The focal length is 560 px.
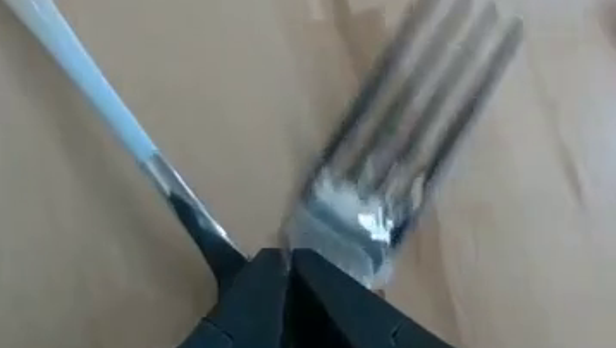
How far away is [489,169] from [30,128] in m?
0.103

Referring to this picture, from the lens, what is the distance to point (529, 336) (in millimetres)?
131

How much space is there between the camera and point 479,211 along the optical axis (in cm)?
13.4

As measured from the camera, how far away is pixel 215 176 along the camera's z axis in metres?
0.120

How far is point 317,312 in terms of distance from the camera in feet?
0.280

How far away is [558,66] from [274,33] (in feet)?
0.233

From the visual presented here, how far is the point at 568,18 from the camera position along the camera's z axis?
149 mm

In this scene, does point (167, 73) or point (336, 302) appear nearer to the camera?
point (336, 302)

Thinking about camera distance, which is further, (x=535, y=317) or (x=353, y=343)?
(x=535, y=317)

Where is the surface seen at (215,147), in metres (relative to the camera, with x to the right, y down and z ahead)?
(-0.020, -0.006, 0.122)

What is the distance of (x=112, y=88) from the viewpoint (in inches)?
4.66

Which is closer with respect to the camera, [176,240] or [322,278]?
[322,278]

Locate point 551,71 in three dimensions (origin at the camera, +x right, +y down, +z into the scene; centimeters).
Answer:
(5.9, -2.5, 14.5)

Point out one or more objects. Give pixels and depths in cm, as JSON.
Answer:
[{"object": "fork", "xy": [412, 92], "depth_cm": 13.5}]

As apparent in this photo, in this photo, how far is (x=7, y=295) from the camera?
106 millimetres

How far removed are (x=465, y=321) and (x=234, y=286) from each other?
6.4cm

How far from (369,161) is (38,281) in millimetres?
75

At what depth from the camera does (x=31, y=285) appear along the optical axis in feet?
0.353
